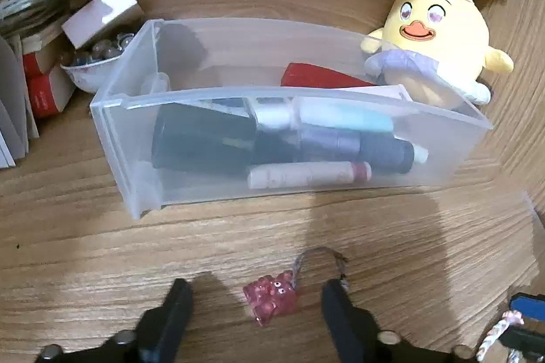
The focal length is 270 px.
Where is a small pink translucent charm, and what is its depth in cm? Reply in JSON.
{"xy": [271, 296], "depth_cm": 12.4}
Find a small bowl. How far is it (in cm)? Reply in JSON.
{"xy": [88, 76], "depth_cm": 18.5}
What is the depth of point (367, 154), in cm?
15.1
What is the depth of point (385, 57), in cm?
24.3
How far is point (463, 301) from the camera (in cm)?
13.2
